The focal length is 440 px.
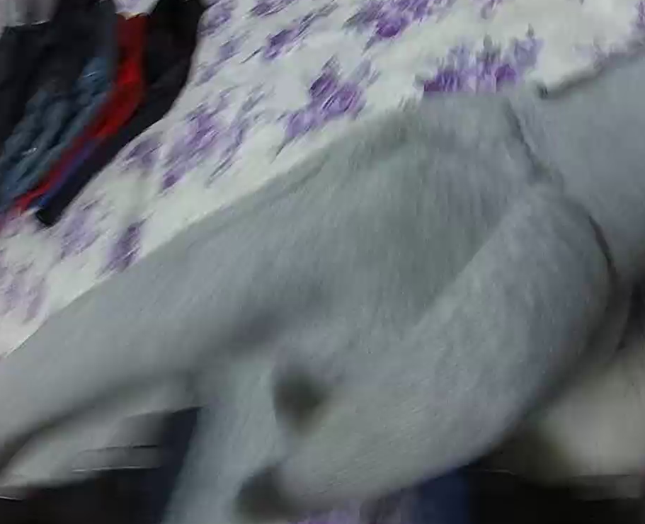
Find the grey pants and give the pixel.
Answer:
[370,246]

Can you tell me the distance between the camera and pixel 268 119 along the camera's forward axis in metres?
0.22

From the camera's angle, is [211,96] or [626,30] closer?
[626,30]

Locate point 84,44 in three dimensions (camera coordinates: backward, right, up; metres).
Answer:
(-0.312, -0.210, 0.196)

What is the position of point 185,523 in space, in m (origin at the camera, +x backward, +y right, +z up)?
(-0.131, -0.049, -0.095)

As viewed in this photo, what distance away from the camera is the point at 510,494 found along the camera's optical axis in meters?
0.07

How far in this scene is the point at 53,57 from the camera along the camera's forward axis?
297 millimetres

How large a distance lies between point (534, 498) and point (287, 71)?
0.761 ft

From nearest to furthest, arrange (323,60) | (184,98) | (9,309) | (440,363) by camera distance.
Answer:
1. (440,363)
2. (323,60)
3. (184,98)
4. (9,309)

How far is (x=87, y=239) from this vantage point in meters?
0.30

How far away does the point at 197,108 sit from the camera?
281 mm

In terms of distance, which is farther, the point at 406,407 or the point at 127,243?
the point at 127,243

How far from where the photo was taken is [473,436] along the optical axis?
0.07 metres

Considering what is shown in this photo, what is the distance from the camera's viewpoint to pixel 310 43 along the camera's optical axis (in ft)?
0.76

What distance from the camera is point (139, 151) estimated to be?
0.32 m

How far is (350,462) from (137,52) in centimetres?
39.9

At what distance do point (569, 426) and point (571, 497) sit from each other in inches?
0.81

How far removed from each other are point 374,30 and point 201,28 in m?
0.25
